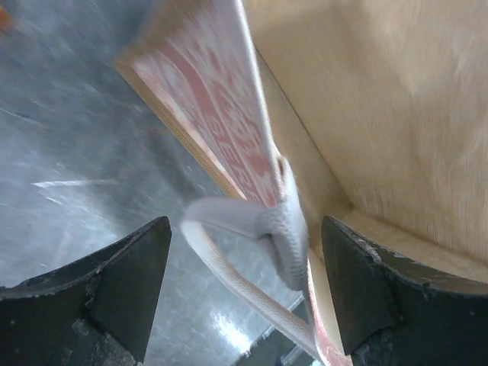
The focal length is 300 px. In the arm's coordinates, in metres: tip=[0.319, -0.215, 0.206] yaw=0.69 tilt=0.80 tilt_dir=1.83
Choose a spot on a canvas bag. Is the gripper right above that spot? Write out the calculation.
Canvas bag: at (374, 84)
Going straight down, the gripper lands at: (243, 220)
Offset right in the picture ≈ 0.155 m
Offset up in the picture ≈ 0.086 m
Picture right, in the arm's axes = (cos(yaw), sin(yaw)) = (cos(0.69), sin(0.69)) = (0.771, 0.637)
Picture up, in the arm's axes = (-sin(yaw), cos(yaw)) = (-0.637, 0.771)
Move = offset right × picture right + offset up × picture up = 0.155 × (0.771, 0.637) + 0.086 × (-0.637, 0.771) = (0.065, 0.165) m
Goal = tip + move = (0.319, -0.215) + (0.065, 0.165) = (0.384, -0.050) m
Distance to move = √(0.065² + 0.165²) = 0.177 m
Lined up (within 0.02 m)? 0.177 ≥ 0.02, so no
